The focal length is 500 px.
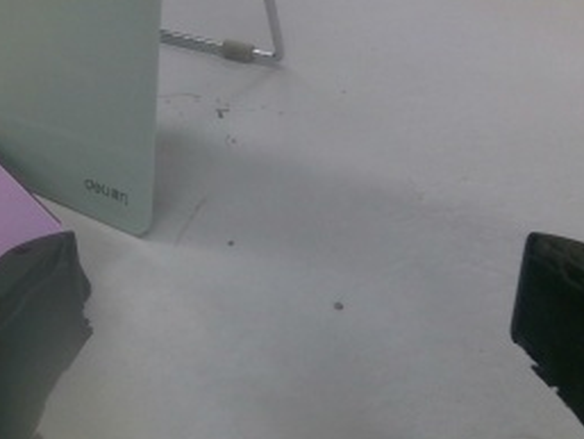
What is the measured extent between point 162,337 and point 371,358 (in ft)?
0.215

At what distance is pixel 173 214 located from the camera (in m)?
0.194

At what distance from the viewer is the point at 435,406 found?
0.462 feet

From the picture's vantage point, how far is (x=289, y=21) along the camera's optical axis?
1.046ft

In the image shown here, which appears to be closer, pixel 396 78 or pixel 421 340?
pixel 421 340

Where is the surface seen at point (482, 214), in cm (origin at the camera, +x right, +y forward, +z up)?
(7.2, 19.3, 0.2)

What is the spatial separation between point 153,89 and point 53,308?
100mm

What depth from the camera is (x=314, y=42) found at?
298 millimetres

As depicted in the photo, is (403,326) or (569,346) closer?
(569,346)

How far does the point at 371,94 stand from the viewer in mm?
254

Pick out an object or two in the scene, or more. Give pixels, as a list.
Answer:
- wire stand (244, 44)

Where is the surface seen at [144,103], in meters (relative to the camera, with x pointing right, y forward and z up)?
(-0.050, 0.163, 0.039)

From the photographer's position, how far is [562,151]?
0.722 ft

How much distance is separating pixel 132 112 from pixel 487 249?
0.134m

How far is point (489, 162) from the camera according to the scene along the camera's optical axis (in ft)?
0.705

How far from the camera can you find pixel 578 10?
0.319m

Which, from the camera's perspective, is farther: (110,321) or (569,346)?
(110,321)

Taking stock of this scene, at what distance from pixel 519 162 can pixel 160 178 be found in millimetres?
152
